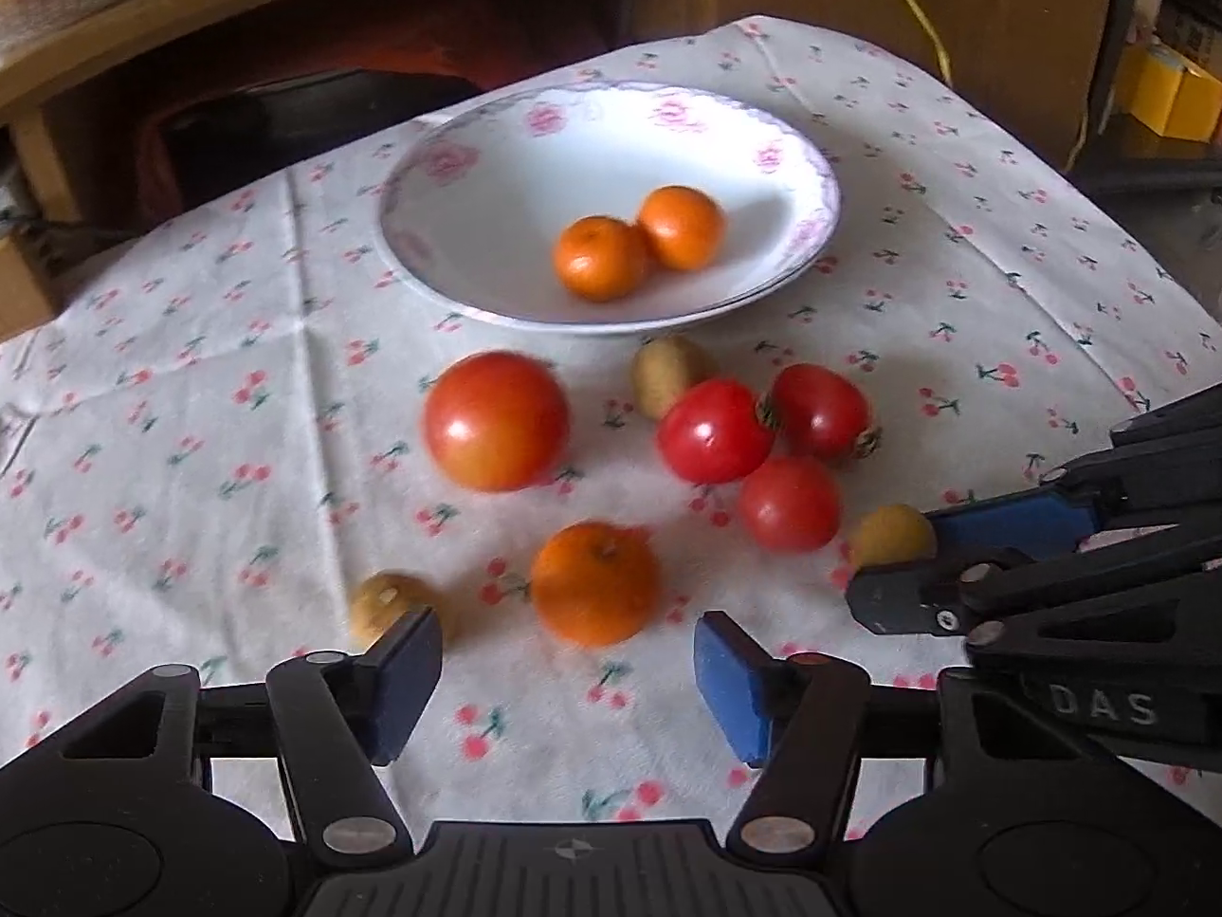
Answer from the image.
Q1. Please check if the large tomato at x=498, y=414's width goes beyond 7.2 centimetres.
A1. nope

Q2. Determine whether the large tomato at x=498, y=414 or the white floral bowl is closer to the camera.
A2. the large tomato

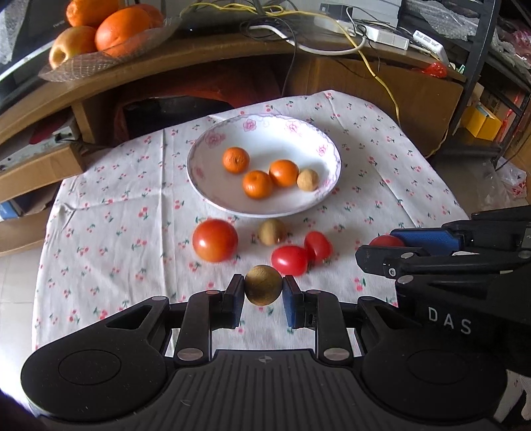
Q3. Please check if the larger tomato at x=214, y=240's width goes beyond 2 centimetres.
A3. yep

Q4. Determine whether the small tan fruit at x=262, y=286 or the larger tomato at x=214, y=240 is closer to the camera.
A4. the small tan fruit

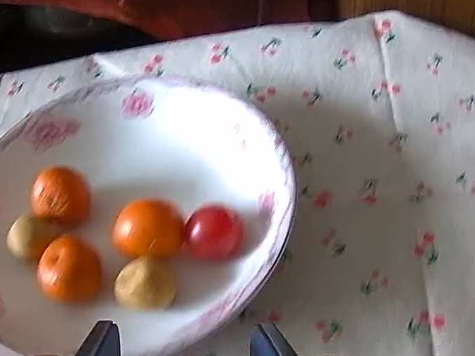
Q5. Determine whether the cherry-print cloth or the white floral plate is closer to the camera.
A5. the cherry-print cloth

